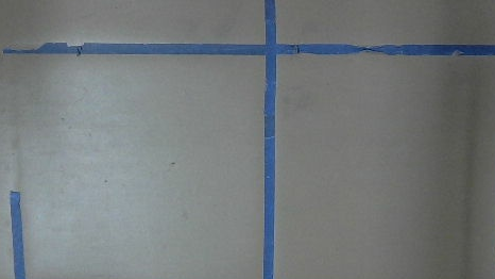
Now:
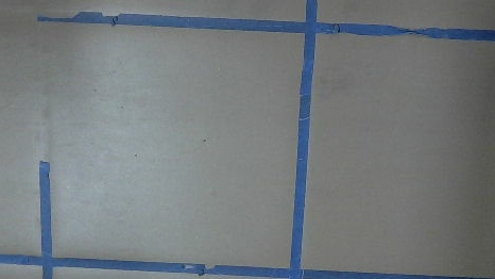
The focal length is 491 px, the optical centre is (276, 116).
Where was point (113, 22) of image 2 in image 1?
[78, 52]
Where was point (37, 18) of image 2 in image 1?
[3, 51]
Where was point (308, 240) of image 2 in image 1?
[279, 256]
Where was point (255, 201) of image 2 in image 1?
[225, 221]
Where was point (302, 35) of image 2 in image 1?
[263, 57]
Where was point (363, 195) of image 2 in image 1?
[331, 209]
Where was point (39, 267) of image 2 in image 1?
out of view
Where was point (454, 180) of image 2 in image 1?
[417, 190]
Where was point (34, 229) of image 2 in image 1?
[7, 259]
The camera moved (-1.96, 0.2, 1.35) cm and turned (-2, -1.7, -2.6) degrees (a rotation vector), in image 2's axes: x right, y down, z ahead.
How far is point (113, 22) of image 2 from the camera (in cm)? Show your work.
Match in image 1: (78, 52)
Lens distortion: small
With the camera's turn undone = (78, 52) rotated by (2, 1.7, 2.6) degrees = (97, 27)
Disparity in x = 97 - 113 = -16 px
Pixels from centre = 97 - 276 = -179 px
Depth = (focal length * move right - pixels from centre * move ahead) / disparity = (491 * (-1.96) - (-179) * 1.35) / (-16) = (-962.36 - (-241.65)) / (-16) = -720.71 / (-16) = 45.0 cm
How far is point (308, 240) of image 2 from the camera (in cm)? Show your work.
Match in image 1: (279, 256)
Lens distortion: small
With the camera's turn undone = (279, 256) rotated by (2, 1.7, 2.6) degrees = (288, 238)
Disparity in x = 288 - 308 = -20 px
Pixels from centre = 288 - 276 = 12 px
Depth = (focal length * move right - pixels from centre * move ahead) / disparity = (491 * (-1.96) - 12 * 1.35) / (-20) = (-962.36 - 16.2) / (-20) = -978.56 / (-20) = 48.9 cm
